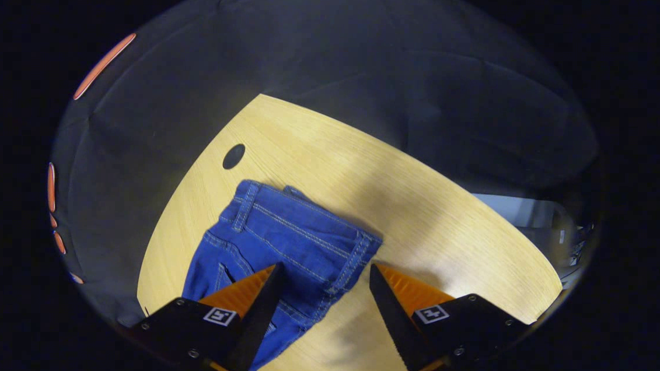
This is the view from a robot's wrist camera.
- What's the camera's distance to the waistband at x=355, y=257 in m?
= 0.131
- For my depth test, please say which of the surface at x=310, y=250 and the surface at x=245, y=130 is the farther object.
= surface at x=245, y=130
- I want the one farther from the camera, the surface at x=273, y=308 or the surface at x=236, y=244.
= surface at x=236, y=244
